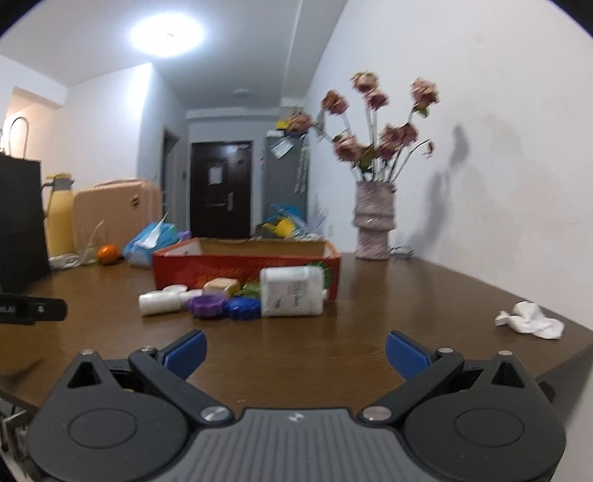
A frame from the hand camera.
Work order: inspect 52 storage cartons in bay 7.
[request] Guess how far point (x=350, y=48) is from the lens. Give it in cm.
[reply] 144.3 cm
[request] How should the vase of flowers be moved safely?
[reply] Hold it upright, gripping the vase's body
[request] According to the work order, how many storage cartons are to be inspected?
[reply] The work order says 52 storage cartons are to be inspected.
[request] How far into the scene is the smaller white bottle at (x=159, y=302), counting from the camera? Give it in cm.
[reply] 35.7 cm
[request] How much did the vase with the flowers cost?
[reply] The photo can't tell us what the vase cost.
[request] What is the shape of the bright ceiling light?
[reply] Round
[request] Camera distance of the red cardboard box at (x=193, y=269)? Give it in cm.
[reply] 44.8 cm
